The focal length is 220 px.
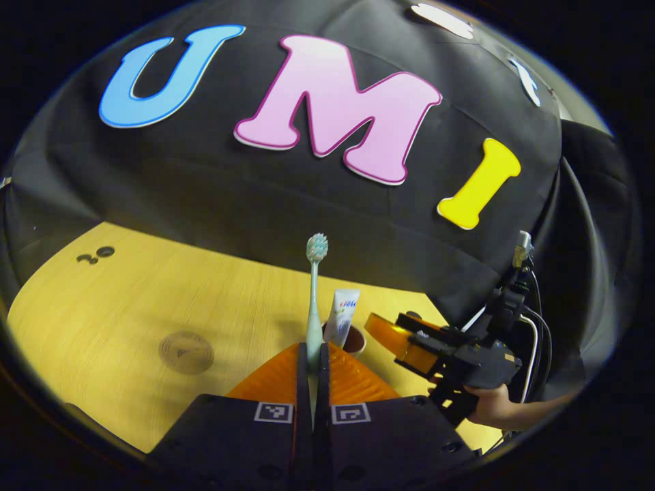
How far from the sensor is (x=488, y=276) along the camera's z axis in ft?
2.216

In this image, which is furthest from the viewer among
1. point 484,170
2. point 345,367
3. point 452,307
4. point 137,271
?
point 452,307

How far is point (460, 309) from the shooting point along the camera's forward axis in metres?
0.774

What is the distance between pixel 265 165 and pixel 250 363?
1.306 ft

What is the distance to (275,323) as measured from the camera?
0.386m

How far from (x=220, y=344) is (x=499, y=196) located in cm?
80.2

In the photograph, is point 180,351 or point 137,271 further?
point 137,271

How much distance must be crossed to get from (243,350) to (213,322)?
7.9cm

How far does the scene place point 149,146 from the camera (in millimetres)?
288

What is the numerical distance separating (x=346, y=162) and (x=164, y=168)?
1.248ft

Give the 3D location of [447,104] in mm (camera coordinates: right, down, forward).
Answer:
(280, -364, 339)

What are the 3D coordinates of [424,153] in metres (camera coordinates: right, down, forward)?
(0.216, -0.232, 0.412)

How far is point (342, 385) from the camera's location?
85 mm

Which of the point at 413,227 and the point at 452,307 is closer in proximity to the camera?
the point at 413,227

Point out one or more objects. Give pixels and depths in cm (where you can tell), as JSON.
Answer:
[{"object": "toothpaste", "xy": [346, 317], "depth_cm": 31.0}, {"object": "coaster", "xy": [185, 352], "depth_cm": 24.6}, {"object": "toothbrush", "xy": [314, 293]}]

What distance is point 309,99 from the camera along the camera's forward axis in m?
0.312

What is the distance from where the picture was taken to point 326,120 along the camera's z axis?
1.129 feet

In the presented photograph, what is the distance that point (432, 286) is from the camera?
67.4cm
